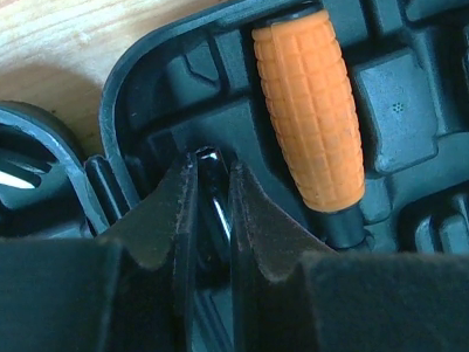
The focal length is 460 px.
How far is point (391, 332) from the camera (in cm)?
3.0
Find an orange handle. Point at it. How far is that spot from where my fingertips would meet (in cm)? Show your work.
Where the fingertips would meet: at (214, 167), depth ≈ 14.9 cm
Orange handle: at (309, 112), depth ≈ 12.7 cm
Ahead = object depth - fingertip depth = 12.7 - 14.9 = -2.2 cm
Right of the fingertips ≈ 2.7 cm
Down from the fingertips ≈ -1.8 cm
Straight-line distance = √(ahead² + right² + down²) = √((-2.2)² + 2.7² + (-1.8)²) = 3.9 cm
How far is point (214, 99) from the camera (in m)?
0.137
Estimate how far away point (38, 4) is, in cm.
14.2
